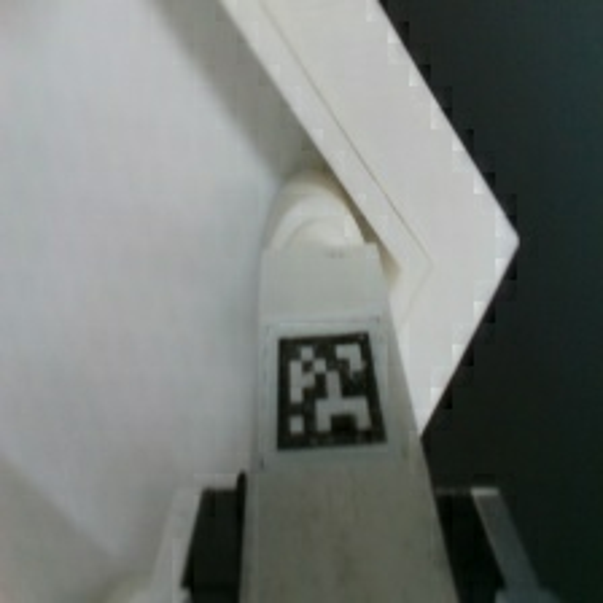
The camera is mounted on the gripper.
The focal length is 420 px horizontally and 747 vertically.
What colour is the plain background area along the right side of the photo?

The background area on the right is a very dark grey, close to black.

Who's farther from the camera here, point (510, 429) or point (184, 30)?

Point (510, 429).

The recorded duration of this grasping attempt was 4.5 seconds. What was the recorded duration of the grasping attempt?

The recorded duration of the grasping attempt was 4.5 seconds.

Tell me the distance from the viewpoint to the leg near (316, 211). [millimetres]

Approximately 125 mm.

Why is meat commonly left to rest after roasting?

Resting allows the juices to redistribute, so that less liquid is lost when the meat is carved.

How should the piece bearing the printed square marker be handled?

It should be gripped firmly by its sides, taking care not to scratch or cover the marker.

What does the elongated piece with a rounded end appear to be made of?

Apparently rigid plastic

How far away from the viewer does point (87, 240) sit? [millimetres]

Approximately 147 mm.

